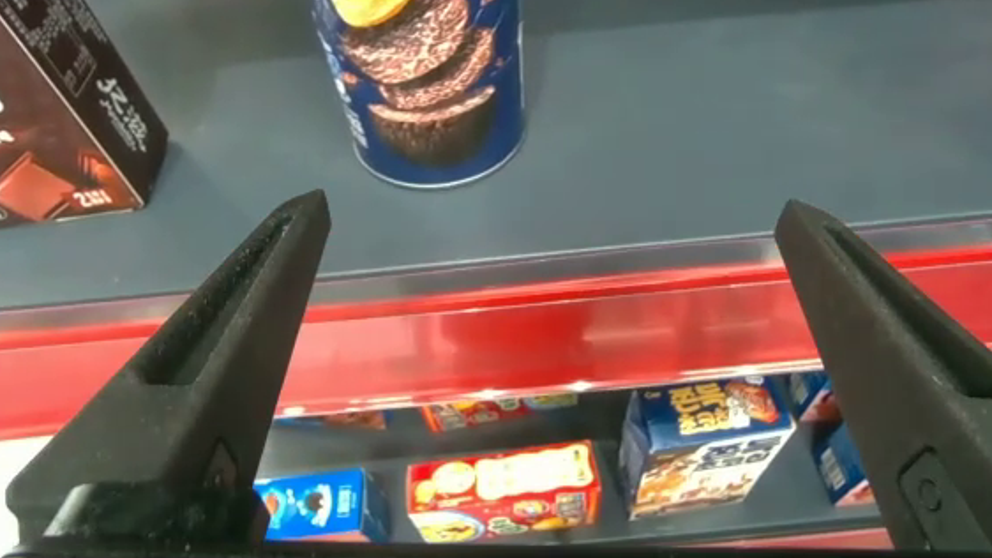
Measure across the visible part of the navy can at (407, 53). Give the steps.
Actual size: about 6.2 cm
Opposite edges: (327, 56), (519, 51)
Apparent size = sqrt((519 - 327)^2 + (56 - 51)^2) = 192 px
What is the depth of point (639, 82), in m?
0.245
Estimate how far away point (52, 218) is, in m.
0.208
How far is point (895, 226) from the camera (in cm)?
18.7
